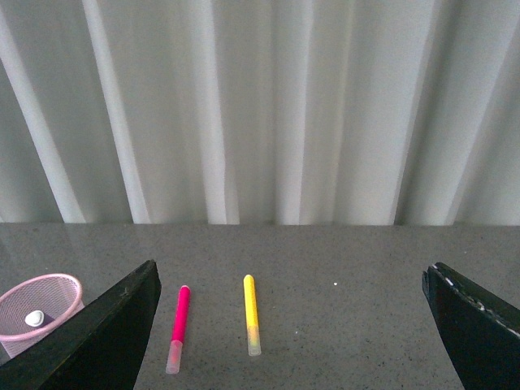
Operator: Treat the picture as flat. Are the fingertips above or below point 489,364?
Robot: above
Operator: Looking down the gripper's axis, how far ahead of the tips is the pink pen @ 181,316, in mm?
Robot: around 219 mm
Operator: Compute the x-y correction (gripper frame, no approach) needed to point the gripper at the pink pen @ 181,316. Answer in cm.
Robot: 11 cm to the left and 28 cm down
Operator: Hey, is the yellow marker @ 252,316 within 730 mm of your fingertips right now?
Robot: yep
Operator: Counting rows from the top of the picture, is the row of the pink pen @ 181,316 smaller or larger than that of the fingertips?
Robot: larger
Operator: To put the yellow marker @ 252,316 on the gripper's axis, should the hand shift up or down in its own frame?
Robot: down
